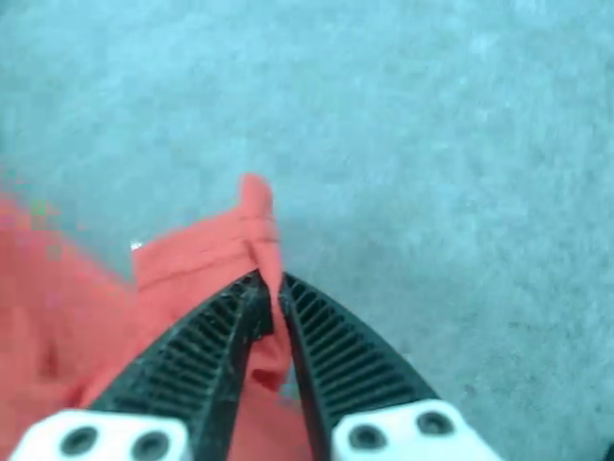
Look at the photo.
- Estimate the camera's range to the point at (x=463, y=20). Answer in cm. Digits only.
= 22.9
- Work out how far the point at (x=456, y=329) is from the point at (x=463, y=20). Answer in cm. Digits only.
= 16.2
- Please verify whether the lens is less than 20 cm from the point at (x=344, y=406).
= yes
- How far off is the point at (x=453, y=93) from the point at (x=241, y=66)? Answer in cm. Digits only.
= 11.0
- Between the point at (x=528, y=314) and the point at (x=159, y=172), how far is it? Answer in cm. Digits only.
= 20.5
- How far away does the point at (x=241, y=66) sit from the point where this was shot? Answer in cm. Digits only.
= 21.6
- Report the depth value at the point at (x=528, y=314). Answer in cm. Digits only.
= 23.4
